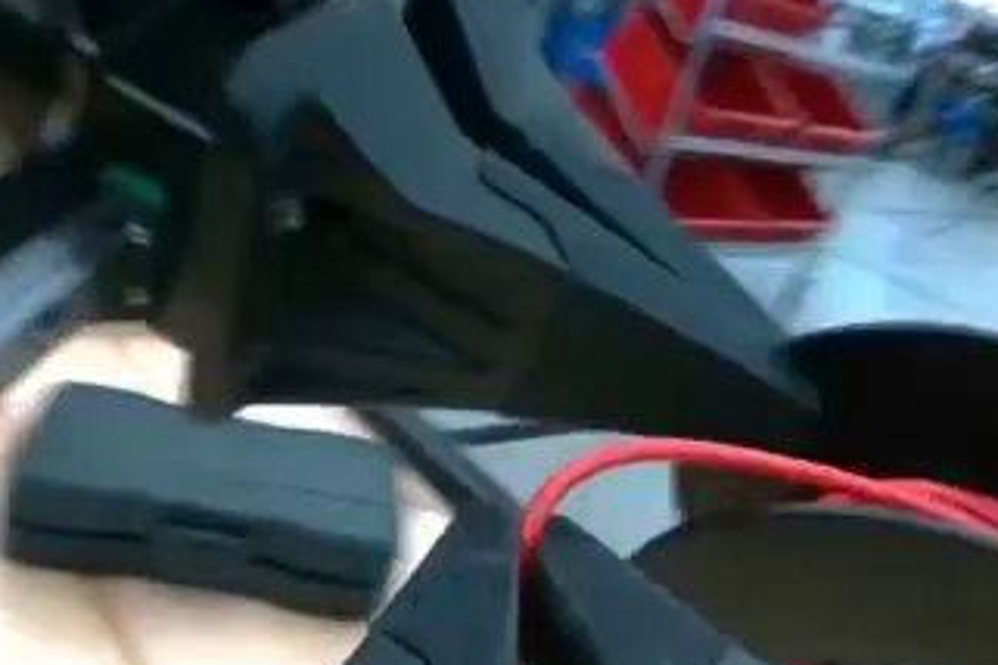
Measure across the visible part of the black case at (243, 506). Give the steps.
Actual span ≈ 14.7 cm
Edge pixels: (13, 467), (396, 532)
Span in pixels = √((396 − 13)² + (532 − 467)²) = 388 px
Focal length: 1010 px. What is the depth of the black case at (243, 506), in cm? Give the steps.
Depth = focal length × actual span ÷ span in pixels = 1010 × 14.7 ÷ 388 = 38.3 cm
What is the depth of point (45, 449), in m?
0.388
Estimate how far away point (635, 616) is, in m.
0.079
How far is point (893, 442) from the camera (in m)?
0.131
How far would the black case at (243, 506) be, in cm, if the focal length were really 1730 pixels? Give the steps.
Depth = focal length × actual span ÷ span in pixels = 1730 × 14.7 ÷ 388 = 65.5 cm
